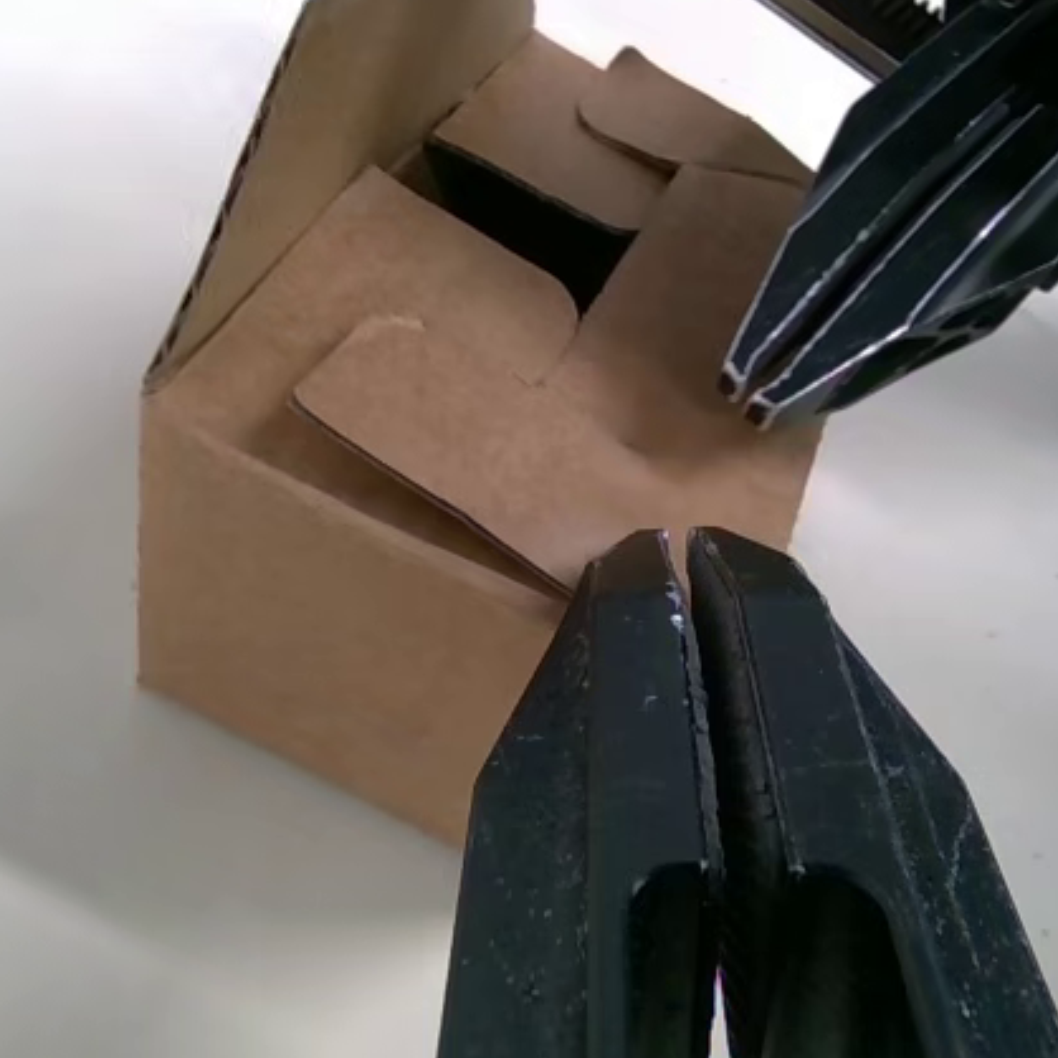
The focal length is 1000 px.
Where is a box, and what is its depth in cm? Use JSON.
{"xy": [429, 380], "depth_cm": 10.4}
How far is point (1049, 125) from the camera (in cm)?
12.2
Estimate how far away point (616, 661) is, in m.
0.071
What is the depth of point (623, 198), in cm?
13.8
